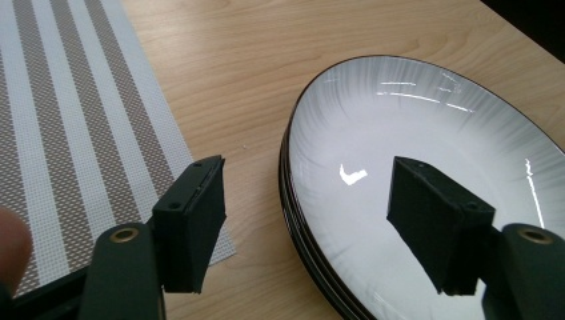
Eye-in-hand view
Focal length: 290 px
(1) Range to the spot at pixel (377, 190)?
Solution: 18 cm
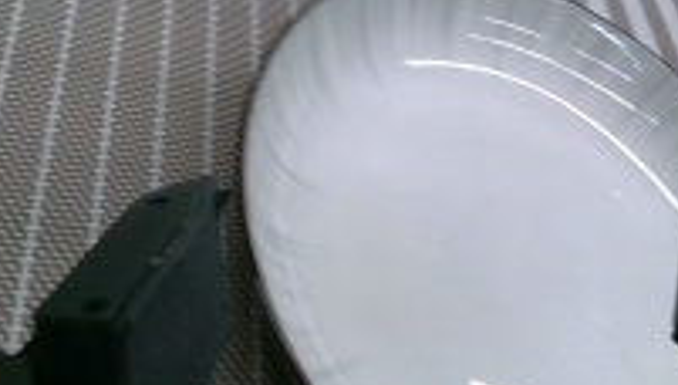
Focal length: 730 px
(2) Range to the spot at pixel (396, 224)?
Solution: 20 cm
